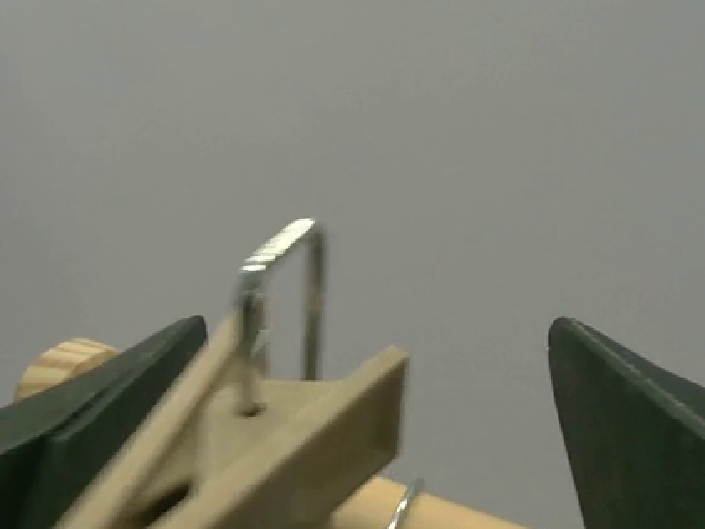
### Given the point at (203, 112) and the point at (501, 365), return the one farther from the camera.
The point at (203, 112).

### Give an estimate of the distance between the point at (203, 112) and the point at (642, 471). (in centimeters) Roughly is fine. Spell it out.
Fifty-six centimetres.

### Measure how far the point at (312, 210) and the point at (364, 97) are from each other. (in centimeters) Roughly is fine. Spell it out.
Ten centimetres.

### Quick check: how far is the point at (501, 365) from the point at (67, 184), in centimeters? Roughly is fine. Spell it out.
Forty-seven centimetres.

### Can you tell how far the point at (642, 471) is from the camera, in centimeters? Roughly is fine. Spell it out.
Ten centimetres.

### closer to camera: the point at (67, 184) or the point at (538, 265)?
The point at (538, 265).

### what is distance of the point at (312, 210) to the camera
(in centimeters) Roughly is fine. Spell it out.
Fifty-five centimetres.

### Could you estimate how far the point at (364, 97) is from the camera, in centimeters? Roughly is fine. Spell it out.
Fifty-three centimetres.

